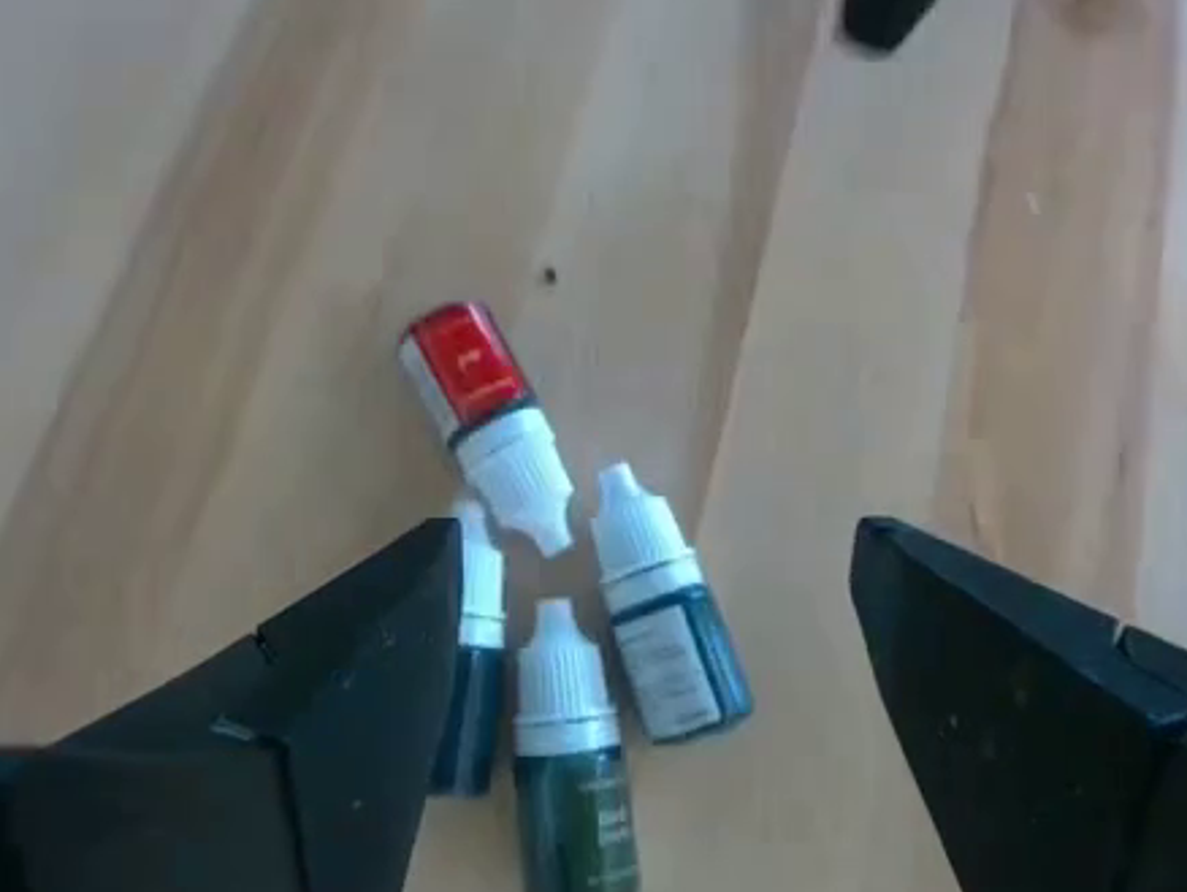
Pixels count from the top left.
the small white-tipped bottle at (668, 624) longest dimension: 0.05 meters
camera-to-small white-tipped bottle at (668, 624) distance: 0.15 meters
